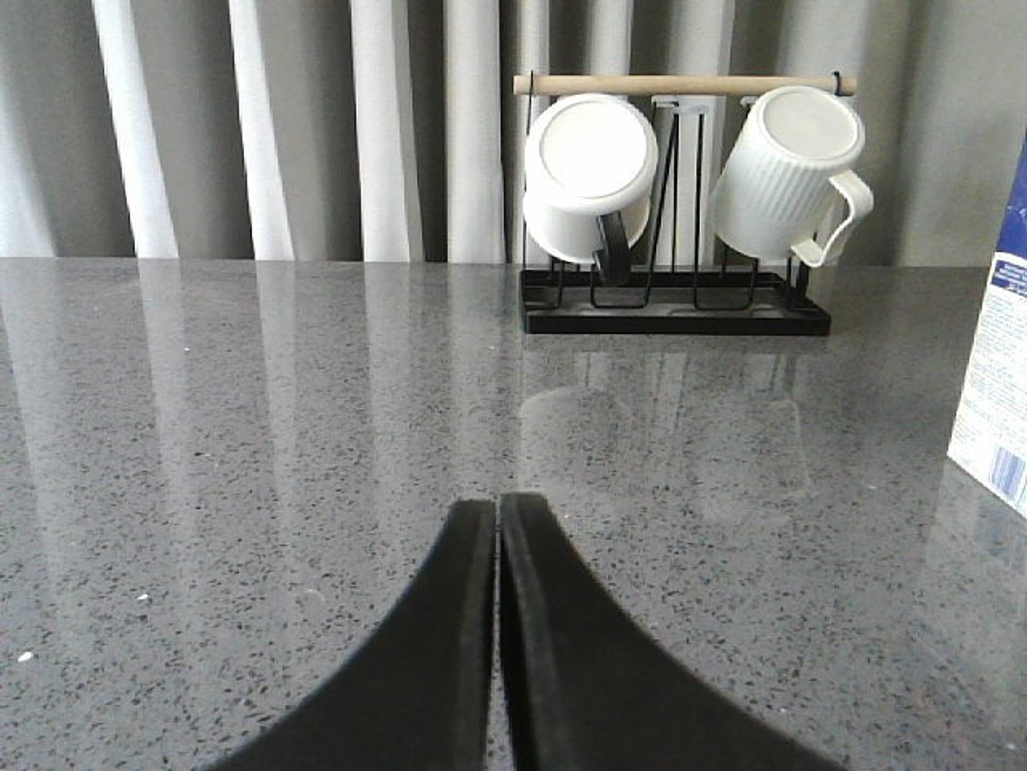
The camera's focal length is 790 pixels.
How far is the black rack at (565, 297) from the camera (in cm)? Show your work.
True size ≈ 17.2 cm
Edges: (675, 332), (677, 101)
Size in the image = √((677 − 675)² + (332 − 101)²) = 231 px
Distance = focal length × true size / size in the image = 790 × 17.2 / 231 = 58.8 cm
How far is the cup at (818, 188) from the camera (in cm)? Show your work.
True size ≈ 9.6 cm
Edges: (734, 149), (869, 212)
Size in the image = √((869 − 734)² + (212 − 149)²) = 149 px
Distance = focal length × true size / size in the image = 790 × 9.6 / 149 = 50.9 cm
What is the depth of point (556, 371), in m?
0.506
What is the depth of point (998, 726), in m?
0.243
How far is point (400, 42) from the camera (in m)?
0.699
